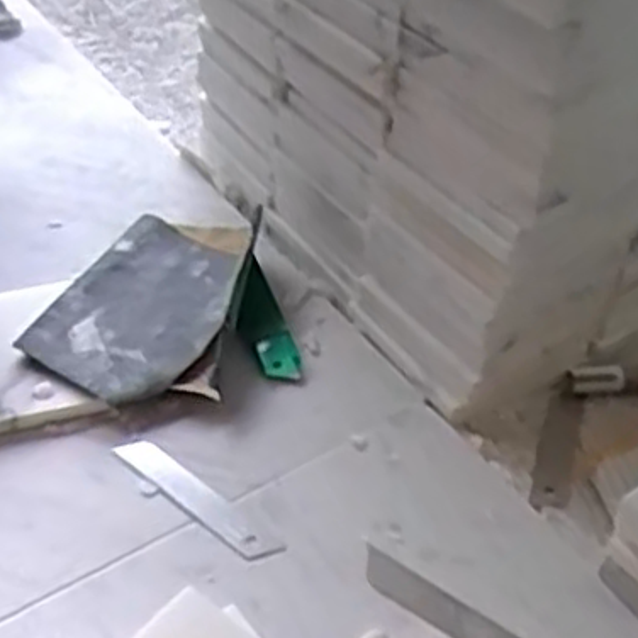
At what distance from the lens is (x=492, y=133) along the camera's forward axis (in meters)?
0.476

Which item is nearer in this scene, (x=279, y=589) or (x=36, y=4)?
(x=279, y=589)

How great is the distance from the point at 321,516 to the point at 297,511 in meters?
0.012

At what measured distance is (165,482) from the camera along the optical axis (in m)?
0.534

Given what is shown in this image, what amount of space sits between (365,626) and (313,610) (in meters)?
0.026

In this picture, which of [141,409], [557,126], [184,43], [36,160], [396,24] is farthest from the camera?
[184,43]

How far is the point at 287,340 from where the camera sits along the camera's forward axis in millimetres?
597

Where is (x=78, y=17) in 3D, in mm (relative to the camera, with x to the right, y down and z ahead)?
(-214, -269, 911)

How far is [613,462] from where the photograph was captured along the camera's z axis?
1.823 ft

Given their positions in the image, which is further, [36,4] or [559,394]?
[36,4]

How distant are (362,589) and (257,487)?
0.256 ft

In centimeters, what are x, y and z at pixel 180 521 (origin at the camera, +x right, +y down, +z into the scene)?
(-6.8, 10.0, 51.9)

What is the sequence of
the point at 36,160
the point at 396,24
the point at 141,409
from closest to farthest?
the point at 396,24
the point at 141,409
the point at 36,160

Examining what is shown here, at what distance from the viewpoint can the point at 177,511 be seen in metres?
0.524

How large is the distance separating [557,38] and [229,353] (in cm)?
25.9

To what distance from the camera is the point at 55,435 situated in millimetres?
553

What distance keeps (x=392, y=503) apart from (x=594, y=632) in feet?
0.364

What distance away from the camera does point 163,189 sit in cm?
72.1

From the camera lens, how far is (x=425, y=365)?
0.579m

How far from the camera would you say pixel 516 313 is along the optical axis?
537mm

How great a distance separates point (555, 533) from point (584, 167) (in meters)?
0.183

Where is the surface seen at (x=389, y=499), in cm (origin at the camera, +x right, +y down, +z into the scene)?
(3.5, 9.1, 53.4)

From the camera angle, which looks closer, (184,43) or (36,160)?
(36,160)
